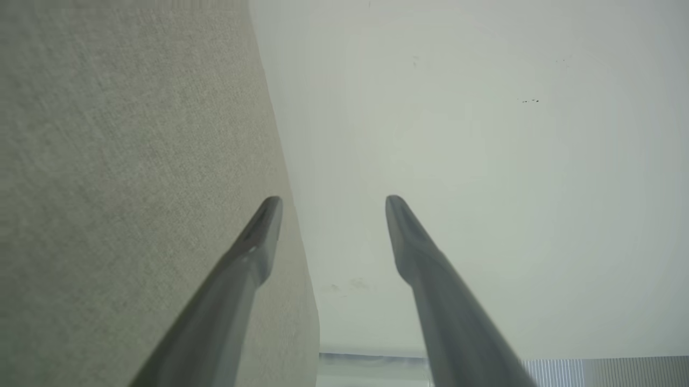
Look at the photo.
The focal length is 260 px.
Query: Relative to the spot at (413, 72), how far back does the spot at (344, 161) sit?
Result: About 5.0 in.
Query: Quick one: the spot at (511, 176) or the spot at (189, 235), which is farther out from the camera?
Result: The spot at (511, 176).
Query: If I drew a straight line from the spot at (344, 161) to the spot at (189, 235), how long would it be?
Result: About 20.3 in.
